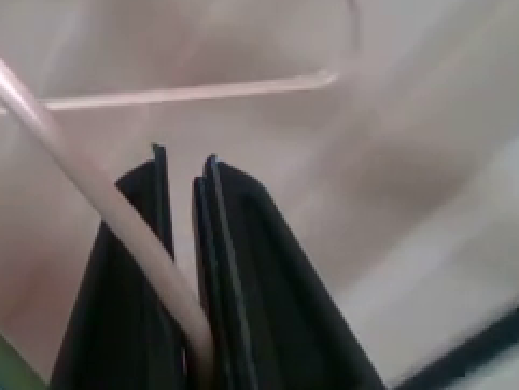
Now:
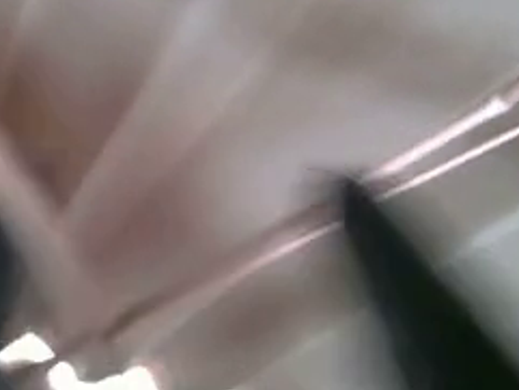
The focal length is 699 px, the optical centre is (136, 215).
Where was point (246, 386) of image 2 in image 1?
out of view
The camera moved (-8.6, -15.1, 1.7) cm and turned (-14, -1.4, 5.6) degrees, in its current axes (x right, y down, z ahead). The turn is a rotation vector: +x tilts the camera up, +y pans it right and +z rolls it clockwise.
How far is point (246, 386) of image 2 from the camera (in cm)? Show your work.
Same point in image 1: out of view, so can't triangulate
Estimated depth ≈ 111.4 cm
